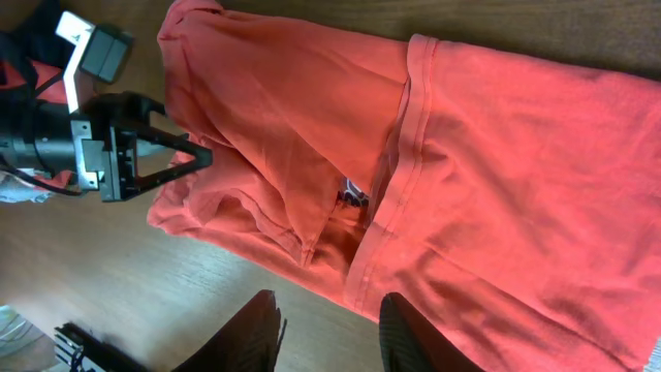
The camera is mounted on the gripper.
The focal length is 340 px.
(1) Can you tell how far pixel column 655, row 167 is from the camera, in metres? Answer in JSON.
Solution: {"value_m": 0.201}
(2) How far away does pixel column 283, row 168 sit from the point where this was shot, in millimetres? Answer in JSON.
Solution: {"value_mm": 306}
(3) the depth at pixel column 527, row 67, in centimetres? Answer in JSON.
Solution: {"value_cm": 22.1}
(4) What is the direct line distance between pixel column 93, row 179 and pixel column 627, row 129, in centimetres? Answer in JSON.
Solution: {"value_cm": 37.4}
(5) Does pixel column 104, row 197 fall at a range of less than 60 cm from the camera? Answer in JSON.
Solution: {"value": true}
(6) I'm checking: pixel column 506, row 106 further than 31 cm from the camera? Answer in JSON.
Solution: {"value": false}
